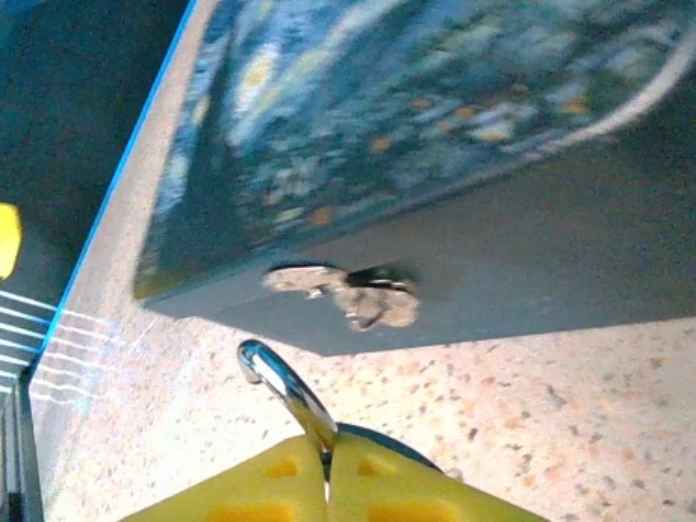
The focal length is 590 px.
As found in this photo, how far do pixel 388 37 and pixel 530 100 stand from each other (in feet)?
0.146

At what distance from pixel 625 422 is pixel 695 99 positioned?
85 mm

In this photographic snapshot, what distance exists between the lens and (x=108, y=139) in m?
0.683

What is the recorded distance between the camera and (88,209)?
0.690 meters

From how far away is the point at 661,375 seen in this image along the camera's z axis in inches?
5.05

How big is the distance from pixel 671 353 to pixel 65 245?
0.689 metres

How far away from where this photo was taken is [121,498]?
1.078 ft

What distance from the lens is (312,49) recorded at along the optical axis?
0.140m

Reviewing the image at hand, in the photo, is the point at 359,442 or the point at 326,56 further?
the point at 326,56

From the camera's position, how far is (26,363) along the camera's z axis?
692 millimetres

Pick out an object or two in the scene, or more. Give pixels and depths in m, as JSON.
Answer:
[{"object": "small silver fitting", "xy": [341, 294], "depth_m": 0.143}]

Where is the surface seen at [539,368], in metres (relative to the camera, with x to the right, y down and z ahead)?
(0.048, 0.027, 0.152)

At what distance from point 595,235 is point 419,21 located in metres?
0.048

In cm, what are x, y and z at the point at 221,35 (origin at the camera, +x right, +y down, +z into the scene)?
(-4.5, -8.0, 20.6)

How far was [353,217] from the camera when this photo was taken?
4.05 inches

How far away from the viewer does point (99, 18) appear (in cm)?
64.8

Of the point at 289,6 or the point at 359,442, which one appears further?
the point at 289,6

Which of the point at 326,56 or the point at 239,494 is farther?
the point at 326,56
